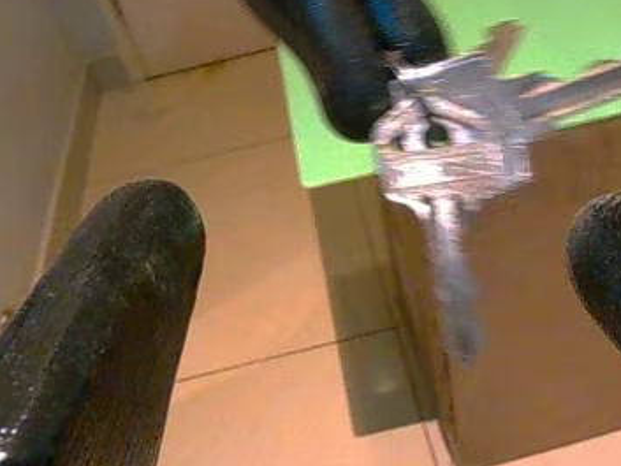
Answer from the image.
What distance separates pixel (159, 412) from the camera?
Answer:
Pixel (159, 412) sits about 81 millimetres away.
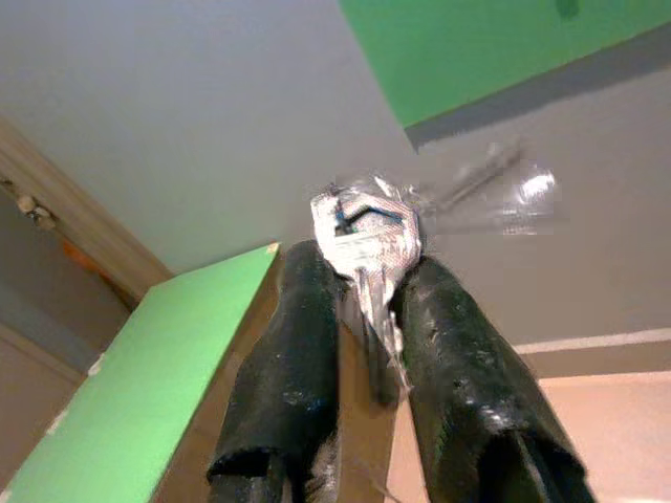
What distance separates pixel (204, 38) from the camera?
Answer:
Pixel (204, 38) sits about 547 millimetres away.
